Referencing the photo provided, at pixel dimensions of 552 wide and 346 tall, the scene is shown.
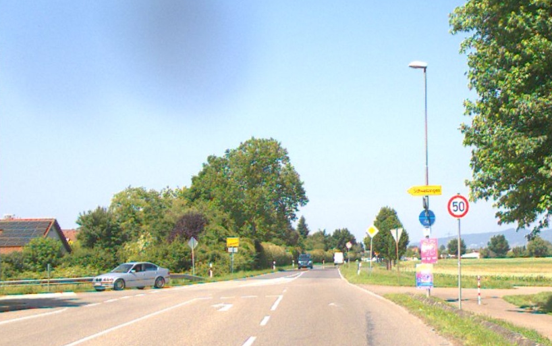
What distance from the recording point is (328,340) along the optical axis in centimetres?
1784

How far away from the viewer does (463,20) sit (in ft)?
117

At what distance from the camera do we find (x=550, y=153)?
103 feet

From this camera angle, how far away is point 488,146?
1287 inches

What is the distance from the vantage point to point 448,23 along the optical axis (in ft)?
118

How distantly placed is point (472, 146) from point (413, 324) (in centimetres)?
1247

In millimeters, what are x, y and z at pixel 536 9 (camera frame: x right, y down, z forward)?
(7720, -4614, 32127)

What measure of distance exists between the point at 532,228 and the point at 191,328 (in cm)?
1753

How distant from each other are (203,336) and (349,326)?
10.4ft

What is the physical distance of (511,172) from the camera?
3342cm

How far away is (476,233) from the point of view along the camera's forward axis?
92.0 feet

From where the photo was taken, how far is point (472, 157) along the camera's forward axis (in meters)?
33.0

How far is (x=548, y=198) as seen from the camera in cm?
3331

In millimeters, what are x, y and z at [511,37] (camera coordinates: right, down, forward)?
(7646, -4183, 35098)

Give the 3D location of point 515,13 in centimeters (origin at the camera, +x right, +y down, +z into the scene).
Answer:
(692, -439, 3123)

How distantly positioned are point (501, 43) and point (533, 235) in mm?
6401
